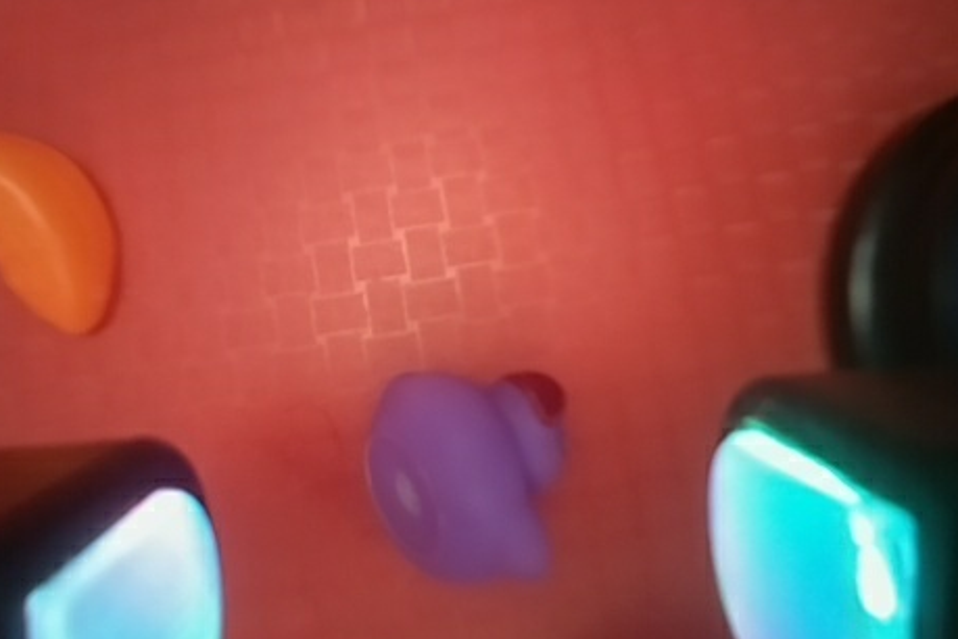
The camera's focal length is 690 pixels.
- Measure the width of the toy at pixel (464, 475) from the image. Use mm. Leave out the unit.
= 29
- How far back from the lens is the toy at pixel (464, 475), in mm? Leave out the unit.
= 95
